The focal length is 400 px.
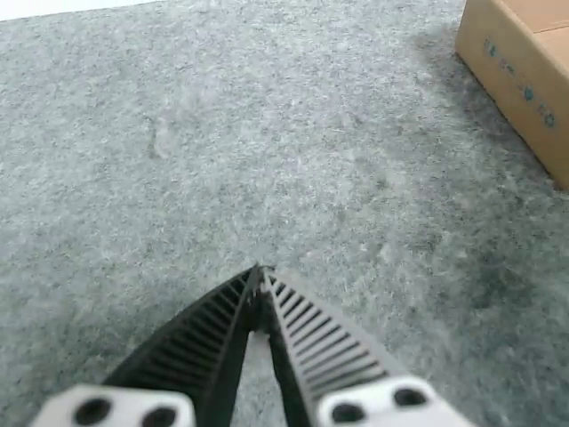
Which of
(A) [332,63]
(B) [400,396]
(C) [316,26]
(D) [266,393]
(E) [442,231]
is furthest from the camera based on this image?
(C) [316,26]

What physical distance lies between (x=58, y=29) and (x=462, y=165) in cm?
39.0

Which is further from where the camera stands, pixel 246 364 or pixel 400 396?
pixel 246 364

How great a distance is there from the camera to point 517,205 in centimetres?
21.9

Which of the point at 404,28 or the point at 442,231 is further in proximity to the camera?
the point at 404,28

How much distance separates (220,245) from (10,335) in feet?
0.38

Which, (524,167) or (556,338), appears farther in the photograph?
(524,167)

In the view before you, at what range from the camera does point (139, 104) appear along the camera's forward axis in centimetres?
30.8

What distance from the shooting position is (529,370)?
17.1 cm

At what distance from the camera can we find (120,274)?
219 mm

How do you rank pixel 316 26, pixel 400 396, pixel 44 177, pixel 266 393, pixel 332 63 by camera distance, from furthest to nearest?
1. pixel 316 26
2. pixel 332 63
3. pixel 44 177
4. pixel 266 393
5. pixel 400 396

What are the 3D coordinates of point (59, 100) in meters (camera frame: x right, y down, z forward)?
(-0.181, -0.092, 0.322)

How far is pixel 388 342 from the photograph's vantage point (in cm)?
18.3

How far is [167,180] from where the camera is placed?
25.7cm

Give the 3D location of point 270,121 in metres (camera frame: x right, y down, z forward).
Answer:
(-0.010, -0.065, 0.281)

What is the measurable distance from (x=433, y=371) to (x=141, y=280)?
0.15 metres

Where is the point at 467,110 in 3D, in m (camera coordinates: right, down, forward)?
(0.121, -0.069, 0.267)

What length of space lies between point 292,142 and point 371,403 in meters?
0.21

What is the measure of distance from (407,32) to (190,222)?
0.780 feet

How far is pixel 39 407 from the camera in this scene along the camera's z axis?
0.599 feet

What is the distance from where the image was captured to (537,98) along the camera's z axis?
22.6cm

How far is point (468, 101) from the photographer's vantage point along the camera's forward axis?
272 mm

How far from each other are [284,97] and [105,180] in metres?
0.14
